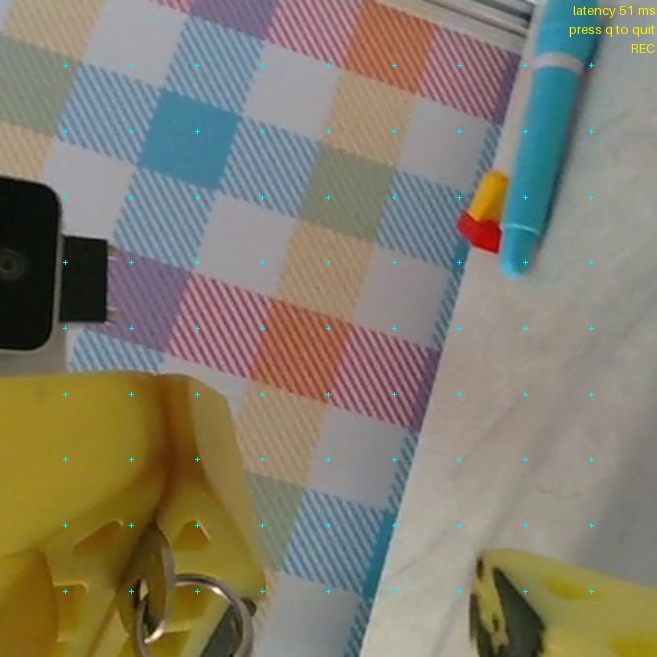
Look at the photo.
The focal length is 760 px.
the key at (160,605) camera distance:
9 cm.
